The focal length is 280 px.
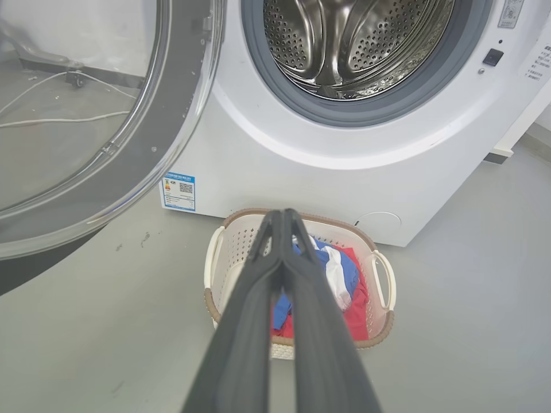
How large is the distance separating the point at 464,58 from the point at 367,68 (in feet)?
1.265

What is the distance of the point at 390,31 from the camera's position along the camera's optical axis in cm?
68.5

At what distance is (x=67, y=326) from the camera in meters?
0.493

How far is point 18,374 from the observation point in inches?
17.21

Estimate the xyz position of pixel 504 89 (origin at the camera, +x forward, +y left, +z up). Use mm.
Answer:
(398, -351, 180)

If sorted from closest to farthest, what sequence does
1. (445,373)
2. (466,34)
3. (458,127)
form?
(466,34) → (458,127) → (445,373)

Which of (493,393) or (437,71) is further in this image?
(493,393)

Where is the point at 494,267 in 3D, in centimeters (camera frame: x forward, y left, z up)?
(75.8, -62.0, -17.3)

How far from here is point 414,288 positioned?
665 millimetres

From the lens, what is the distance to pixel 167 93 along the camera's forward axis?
1.034 feet

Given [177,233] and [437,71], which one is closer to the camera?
[437,71]

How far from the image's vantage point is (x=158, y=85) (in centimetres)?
30.7

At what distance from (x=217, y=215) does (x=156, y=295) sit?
0.670 feet

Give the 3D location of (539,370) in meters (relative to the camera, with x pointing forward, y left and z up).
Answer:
(0.569, -0.581, -0.365)

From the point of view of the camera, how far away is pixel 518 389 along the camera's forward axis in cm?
53.5

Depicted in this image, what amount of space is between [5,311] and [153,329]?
249 mm

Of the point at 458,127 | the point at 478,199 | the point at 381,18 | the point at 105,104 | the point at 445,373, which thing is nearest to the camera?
the point at 105,104

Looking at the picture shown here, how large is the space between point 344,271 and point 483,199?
32.66 inches

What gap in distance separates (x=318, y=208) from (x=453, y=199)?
1.979ft

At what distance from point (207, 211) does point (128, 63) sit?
0.408 meters

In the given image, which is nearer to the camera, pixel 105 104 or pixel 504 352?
pixel 105 104

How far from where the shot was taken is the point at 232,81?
1.476ft

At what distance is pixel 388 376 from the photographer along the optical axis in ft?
1.712
